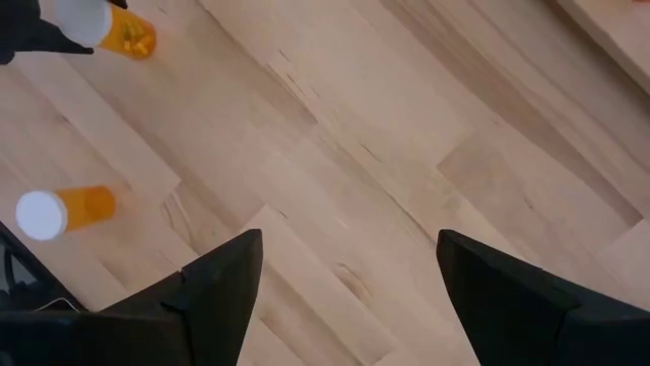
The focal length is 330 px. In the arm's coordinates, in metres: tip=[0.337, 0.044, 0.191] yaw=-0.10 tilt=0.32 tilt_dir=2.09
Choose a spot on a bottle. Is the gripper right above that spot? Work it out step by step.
Bottle: pixel (98, 24)
Where the gripper would land: (375, 183)
Offset right in the picture ≈ -0.216 m
Offset up in the picture ≈ 0.130 m
Picture right, in the arm's axes = (cos(yaw), sin(yaw)) = (cos(-0.10), sin(-0.10)) = (0.995, -0.100)
Picture up, in the arm's axes = (-sin(yaw), cos(yaw)) = (0.100, 0.995)
Move = offset right * picture right + offset up * picture up = -0.216 * (0.995, -0.100) + 0.130 * (0.100, 0.995) = (-0.202, 0.151) m
Target = tip + move = (0.337, 0.044) + (-0.202, 0.151) = (0.135, 0.195) m
Length of the move = sqrt((-0.202)^2 + 0.151^2) = 0.252 m
Lined up (within 0.02 m)? 0.252 >= 0.02, so no
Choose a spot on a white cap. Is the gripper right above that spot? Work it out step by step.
White cap: pixel (42, 211)
Where the gripper would land: (375, 183)
Offset right in the picture ≈ -0.286 m
Offset up in the picture ≈ -0.023 m
Picture right, in the arm's axes = (cos(yaw), sin(yaw)) = (cos(-0.10), sin(-0.10)) = (0.995, -0.100)
Picture up, in the arm's axes = (-sin(yaw), cos(yaw)) = (0.100, 0.995)
Move = offset right * picture right + offset up * picture up = -0.286 * (0.995, -0.100) + (-0.023) * (0.100, 0.995) = (-0.287, 0.006) m
Target = tip + move = (0.337, 0.044) + (-0.287, 0.006) = (0.050, 0.050) m
Length of the move = sqrt((-0.287)^2 + 0.006^2) = 0.287 m
Lined up (within 0.02 m)? 0.287 >= 0.02, so no
